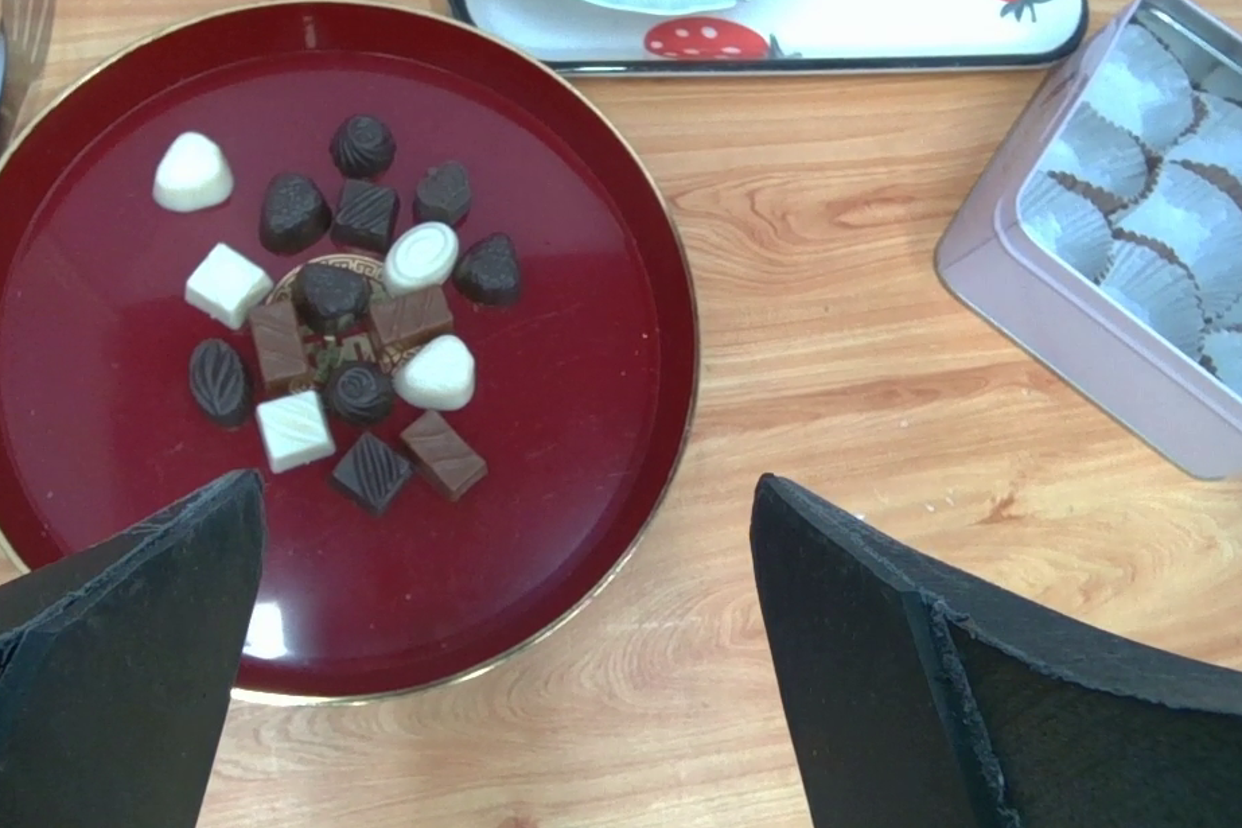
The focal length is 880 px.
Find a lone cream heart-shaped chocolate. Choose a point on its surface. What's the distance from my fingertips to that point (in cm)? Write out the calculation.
Where the fingertips would meet: at (507, 501), depth ≈ 14.9 cm
Lone cream heart-shaped chocolate: at (190, 171), depth ≈ 36.8 cm
Forward = object depth - fingertip depth = 36.8 - 14.9 = 21.9 cm
Right of the fingertips ≈ -13.5 cm
Down from the fingertips ≈ -11.1 cm
Distance = √(forward² + right² + down²) = √(21.9² + (-13.5)² + (-11.1)²) = 28.0 cm
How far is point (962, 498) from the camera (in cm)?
40.5
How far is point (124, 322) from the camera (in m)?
0.365
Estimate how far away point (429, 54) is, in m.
0.412
